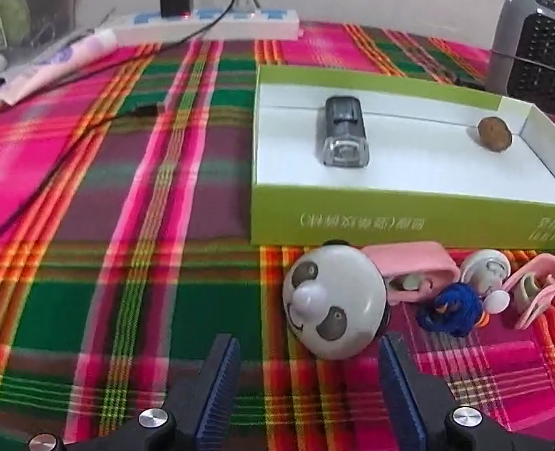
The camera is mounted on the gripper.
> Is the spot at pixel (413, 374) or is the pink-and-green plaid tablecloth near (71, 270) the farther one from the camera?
the pink-and-green plaid tablecloth near (71, 270)
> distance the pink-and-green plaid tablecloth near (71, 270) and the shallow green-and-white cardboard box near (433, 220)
approximately 0.173 m
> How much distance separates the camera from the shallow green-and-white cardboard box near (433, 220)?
approximately 0.169 m
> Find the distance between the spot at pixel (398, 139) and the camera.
approximately 0.261 m
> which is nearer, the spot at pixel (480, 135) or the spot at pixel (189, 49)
the spot at pixel (480, 135)
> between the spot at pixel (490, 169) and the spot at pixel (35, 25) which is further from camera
the spot at pixel (35, 25)
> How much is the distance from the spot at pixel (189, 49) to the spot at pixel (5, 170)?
approximately 0.245 m
